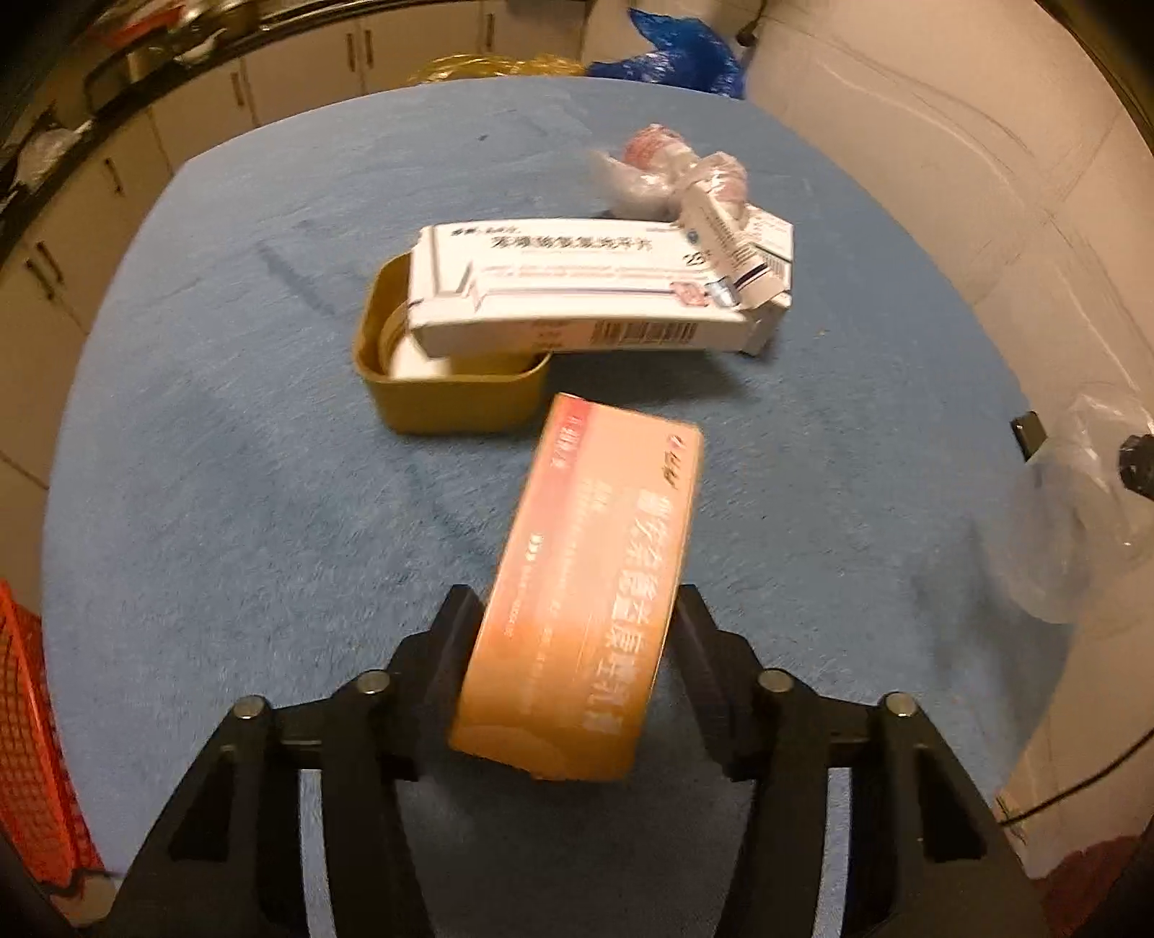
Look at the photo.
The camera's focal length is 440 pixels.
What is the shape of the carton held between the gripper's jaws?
It is a rectangular box.
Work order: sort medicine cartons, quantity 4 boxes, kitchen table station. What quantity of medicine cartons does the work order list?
The work order lists 4 boxes.
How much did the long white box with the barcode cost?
The photo doesn't show its price, so I can't tell.
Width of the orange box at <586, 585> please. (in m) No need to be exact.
0.04
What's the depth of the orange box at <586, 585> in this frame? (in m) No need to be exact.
0.10
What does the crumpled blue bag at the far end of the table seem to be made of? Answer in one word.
Plastic
